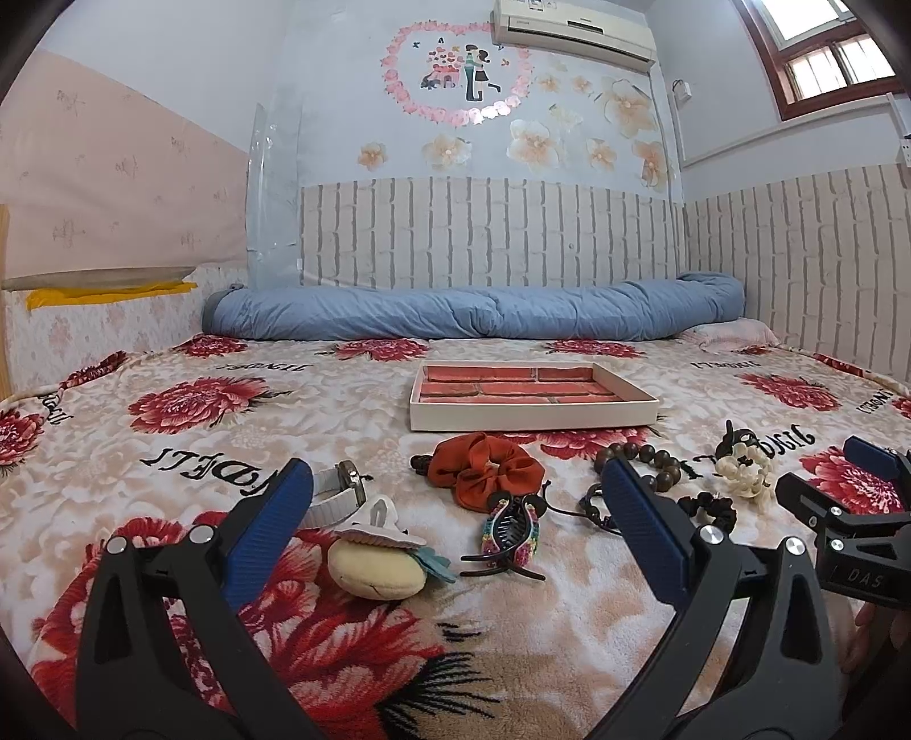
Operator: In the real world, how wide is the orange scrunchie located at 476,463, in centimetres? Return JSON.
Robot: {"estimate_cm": 9.2}
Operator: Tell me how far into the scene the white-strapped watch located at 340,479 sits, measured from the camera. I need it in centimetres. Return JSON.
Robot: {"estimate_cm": 26.6}
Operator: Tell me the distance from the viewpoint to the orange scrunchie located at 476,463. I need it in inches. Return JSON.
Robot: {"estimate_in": 10.7}
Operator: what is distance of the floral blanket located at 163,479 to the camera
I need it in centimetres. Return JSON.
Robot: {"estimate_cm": 24.9}
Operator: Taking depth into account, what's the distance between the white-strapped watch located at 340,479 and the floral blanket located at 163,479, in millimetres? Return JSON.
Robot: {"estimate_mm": 203}
